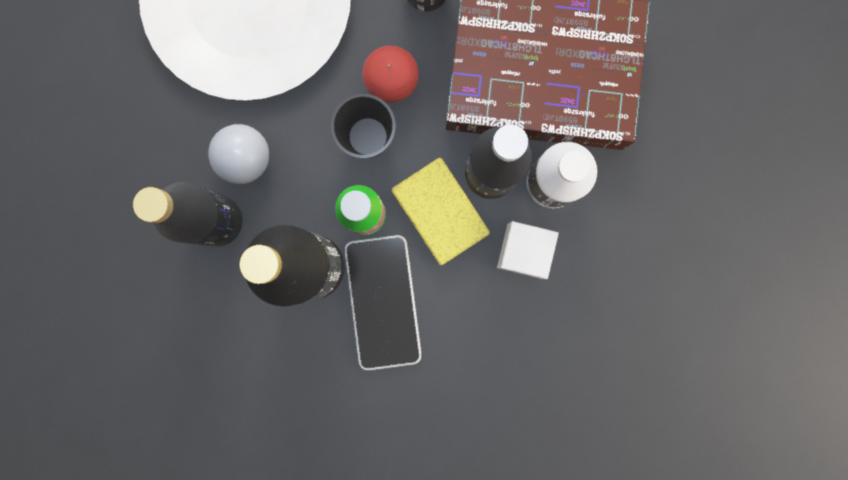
| camera range to the ball near column 238, row 154 | 90 cm |
| point column 369, row 270 camera depth | 95 cm |
| the ball near column 238, row 154–the bottle near column 190, row 214 distance | 13 cm |
| estimated 3D distance, point column 522, row 268 to point column 270, row 299 | 29 cm |
| est. distance the cup near column 363, row 126 to point column 798, row 86 | 51 cm |
| lens-to-bottle near column 190, row 214 distance | 79 cm |
| distance from camera to the cup near column 363, row 126 | 96 cm |
